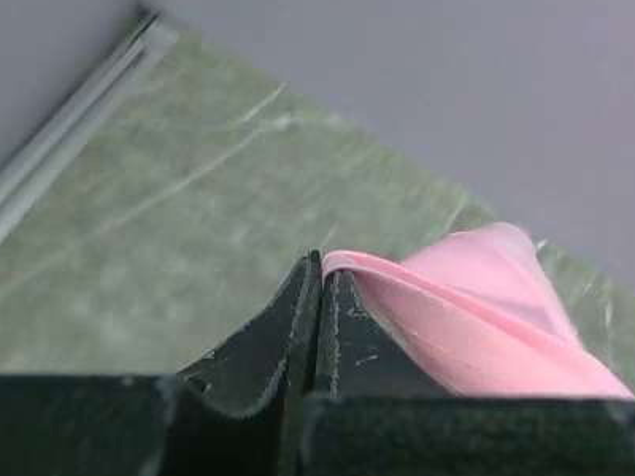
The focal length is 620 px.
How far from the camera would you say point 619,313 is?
2.179ft

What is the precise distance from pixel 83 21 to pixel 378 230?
1.083 feet

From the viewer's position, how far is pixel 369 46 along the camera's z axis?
0.573 m

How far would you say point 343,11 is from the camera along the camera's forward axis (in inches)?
21.84

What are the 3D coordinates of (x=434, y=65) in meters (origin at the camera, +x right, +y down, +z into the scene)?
(0.108, -0.159, 0.561)

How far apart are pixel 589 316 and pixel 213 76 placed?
46.4cm

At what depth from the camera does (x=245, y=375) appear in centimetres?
8.2

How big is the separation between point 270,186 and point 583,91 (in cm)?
29.4

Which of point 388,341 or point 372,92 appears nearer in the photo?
point 388,341

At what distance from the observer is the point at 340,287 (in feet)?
0.401

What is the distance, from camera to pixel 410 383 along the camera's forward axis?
0.080m

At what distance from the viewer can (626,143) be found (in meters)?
0.543

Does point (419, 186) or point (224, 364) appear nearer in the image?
point (224, 364)

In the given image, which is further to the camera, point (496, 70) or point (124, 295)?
point (496, 70)

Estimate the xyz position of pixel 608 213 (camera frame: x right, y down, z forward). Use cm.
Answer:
(29.7, -2.5, 61.6)

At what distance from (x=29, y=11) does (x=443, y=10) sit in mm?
325

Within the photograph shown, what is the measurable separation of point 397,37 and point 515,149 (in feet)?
0.534

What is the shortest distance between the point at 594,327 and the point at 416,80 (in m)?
0.321

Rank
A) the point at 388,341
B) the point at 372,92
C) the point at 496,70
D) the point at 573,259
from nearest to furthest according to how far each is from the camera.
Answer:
1. the point at 388,341
2. the point at 496,70
3. the point at 372,92
4. the point at 573,259

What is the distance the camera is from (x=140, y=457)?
34 mm

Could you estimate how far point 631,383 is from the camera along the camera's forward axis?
2.066 ft

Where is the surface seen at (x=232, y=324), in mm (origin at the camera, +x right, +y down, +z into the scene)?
(-69, 71, 524)

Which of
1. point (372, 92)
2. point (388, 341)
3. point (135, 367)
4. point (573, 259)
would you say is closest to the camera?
point (388, 341)
